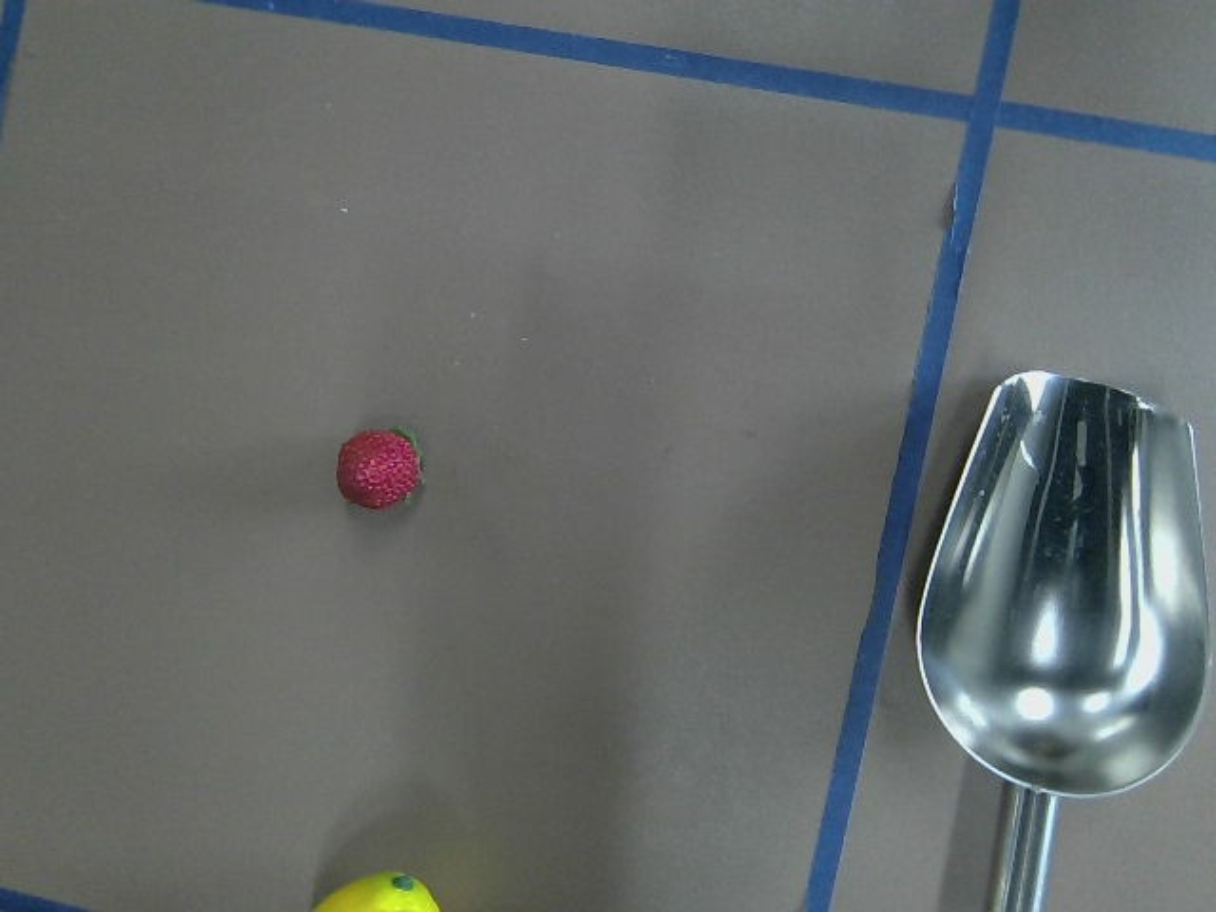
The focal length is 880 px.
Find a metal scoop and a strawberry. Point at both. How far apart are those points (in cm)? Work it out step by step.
Metal scoop: pixel (1061, 631), depth ≈ 31.5 cm
Strawberry: pixel (377, 460), depth ≈ 33.2 cm
Difference in the image plane ≈ 25.8 cm
Depth difference = 33.2 - 31.5 = 1.7 cm
Total distance = √(difference in the image plane² + depth difference²) = √(25.8² + 1.7²) = 25.9 cm
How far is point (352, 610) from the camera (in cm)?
36.0
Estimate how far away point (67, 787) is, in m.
0.373
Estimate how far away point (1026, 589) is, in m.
0.319
